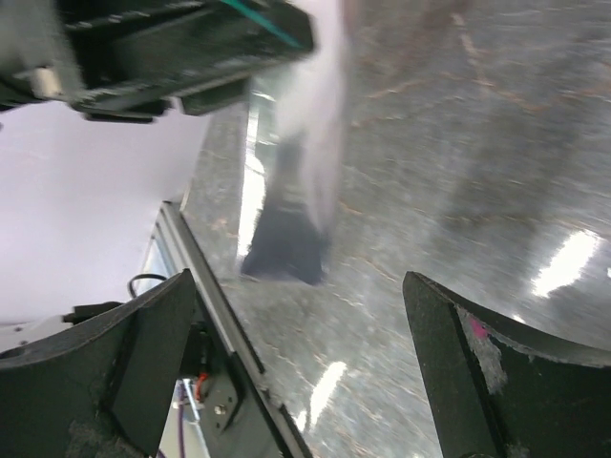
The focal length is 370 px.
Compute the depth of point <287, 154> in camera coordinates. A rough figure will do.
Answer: 14 centimetres
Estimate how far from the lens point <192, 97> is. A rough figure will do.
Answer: 19 centimetres
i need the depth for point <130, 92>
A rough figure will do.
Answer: 13 centimetres
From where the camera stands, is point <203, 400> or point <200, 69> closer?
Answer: point <200, 69>
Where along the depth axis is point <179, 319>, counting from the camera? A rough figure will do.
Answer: 13 centimetres
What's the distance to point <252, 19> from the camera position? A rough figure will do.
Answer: 12 centimetres
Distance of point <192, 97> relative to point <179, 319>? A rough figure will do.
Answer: 11 centimetres
